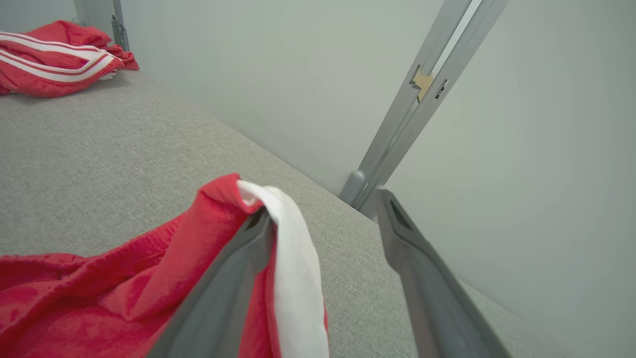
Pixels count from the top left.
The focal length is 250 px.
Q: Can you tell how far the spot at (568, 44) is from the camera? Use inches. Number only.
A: 12.8
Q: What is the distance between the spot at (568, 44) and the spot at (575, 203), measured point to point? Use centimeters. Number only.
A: 25.9
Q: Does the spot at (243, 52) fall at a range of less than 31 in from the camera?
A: Yes
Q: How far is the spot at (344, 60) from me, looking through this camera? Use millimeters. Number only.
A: 488
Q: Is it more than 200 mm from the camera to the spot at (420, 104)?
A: Yes
